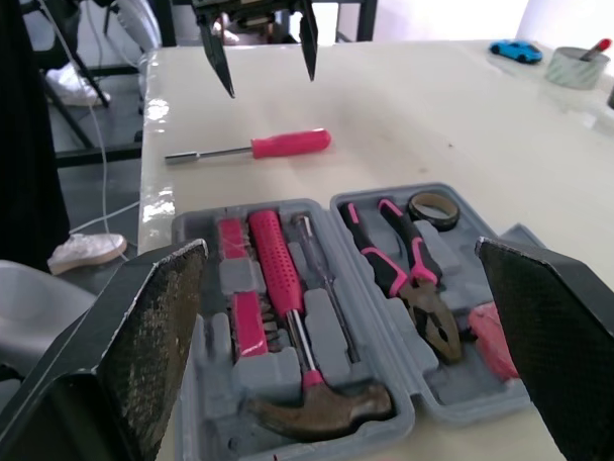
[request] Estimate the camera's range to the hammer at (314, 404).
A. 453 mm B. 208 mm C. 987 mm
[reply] B
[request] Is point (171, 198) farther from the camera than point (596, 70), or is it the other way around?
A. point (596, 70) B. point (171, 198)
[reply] A
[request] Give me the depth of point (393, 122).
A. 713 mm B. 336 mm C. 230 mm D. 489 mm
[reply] D
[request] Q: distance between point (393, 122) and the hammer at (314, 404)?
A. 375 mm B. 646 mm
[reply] A
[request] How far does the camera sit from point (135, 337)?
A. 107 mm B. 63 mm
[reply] B
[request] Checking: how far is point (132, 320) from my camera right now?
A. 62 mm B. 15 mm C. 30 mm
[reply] A
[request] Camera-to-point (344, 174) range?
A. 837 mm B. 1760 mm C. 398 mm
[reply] C
